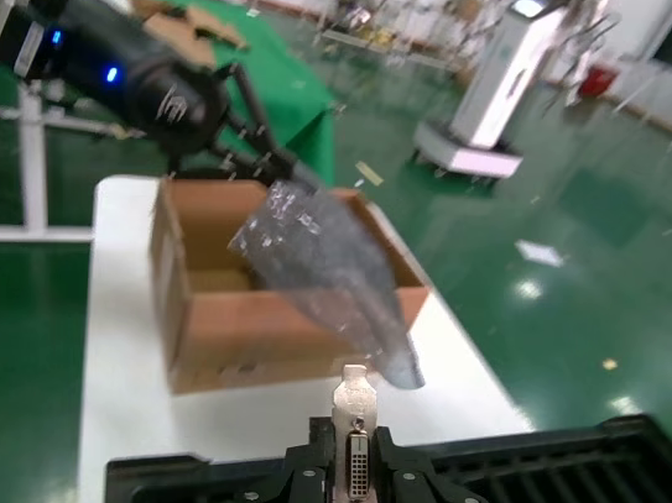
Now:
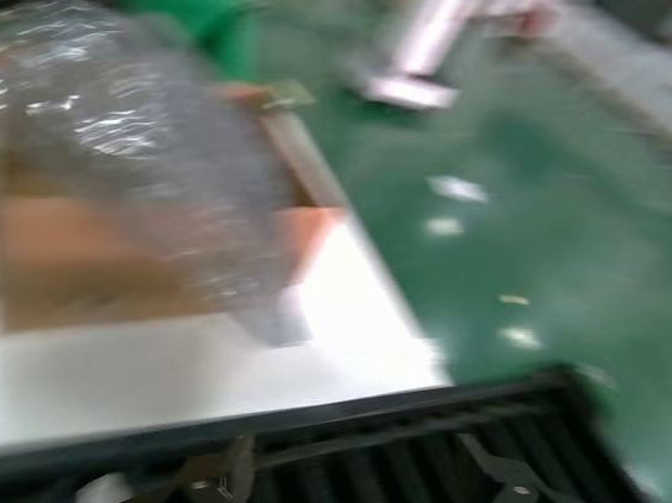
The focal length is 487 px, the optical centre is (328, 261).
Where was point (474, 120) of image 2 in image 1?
[542, 184]
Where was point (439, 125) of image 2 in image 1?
[507, 192]
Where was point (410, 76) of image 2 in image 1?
[474, 149]
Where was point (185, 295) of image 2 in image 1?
[307, 363]
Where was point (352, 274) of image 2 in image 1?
[439, 342]
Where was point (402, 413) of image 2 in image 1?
[496, 453]
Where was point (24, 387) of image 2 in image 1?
[195, 437]
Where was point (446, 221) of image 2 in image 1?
[526, 287]
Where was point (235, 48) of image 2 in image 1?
[317, 147]
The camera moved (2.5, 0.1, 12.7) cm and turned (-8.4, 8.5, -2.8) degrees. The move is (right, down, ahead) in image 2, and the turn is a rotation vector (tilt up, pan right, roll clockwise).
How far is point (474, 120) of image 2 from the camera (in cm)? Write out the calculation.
Match in image 1: (542, 184)
Lens distortion: small
Without the rotation = (542, 184) rotated by (8.4, -8.5, 2.8) degrees = (471, 123)
Shift in x = 471 - 474 = -3 px, too small to triangulate
Depth ≈ 386.0 cm
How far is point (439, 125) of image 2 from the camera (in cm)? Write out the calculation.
Match in image 1: (507, 192)
Lens distortion: small
Without the rotation = (507, 192) rotated by (8.4, -8.5, 2.8) degrees = (437, 129)
Shift in y = 129 - 125 = 4 px, too small to triangulate
Depth ≈ 345.5 cm
